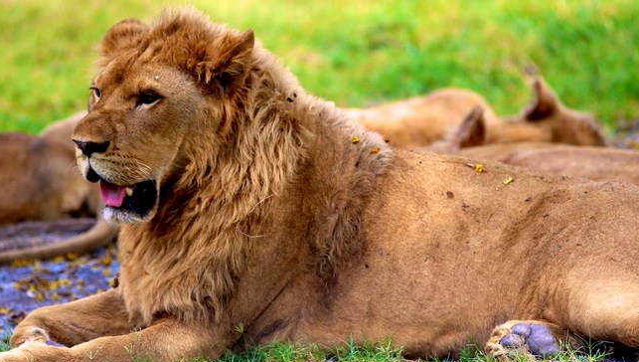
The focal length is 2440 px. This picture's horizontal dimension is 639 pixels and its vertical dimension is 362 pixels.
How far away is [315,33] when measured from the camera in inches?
1030

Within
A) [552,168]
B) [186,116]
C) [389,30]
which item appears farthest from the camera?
[389,30]

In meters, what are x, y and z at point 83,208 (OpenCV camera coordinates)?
(-1.60, 0.19, 16.52)

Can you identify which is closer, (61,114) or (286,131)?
(286,131)

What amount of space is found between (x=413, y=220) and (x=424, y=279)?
306mm

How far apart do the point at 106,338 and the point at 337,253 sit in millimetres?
1042

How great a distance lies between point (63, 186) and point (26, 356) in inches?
310

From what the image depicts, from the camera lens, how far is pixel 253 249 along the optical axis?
30.5ft

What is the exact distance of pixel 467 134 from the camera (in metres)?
15.6

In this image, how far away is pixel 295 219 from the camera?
9444 mm

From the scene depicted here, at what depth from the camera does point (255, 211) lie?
9.29 meters

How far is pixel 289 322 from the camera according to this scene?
943 cm

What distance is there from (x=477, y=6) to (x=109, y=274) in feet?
44.8

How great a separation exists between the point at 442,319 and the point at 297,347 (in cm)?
56

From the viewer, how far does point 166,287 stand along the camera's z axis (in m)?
9.19

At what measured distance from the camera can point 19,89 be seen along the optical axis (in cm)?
2273

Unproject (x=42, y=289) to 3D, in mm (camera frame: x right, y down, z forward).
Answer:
(-1468, 576, 12883)

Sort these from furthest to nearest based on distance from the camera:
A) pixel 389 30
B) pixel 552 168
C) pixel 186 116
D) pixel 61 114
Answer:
pixel 389 30, pixel 61 114, pixel 552 168, pixel 186 116

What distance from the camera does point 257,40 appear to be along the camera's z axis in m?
9.88

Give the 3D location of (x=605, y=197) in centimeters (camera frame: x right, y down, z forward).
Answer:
(111, 6, 945)

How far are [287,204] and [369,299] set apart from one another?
0.48 meters

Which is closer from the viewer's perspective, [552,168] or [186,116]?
[186,116]
